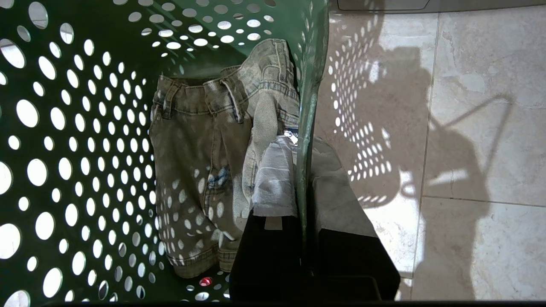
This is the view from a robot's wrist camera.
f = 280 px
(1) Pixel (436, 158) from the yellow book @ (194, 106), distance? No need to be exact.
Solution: not found
(2) Depth reading at pixel (504, 32)? No need to be exact.
Solution: 54 cm
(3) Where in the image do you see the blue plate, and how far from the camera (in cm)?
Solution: not visible
(4) How far back from the lens is pixel (492, 80)? No need to be exact.
Solution: 55 cm
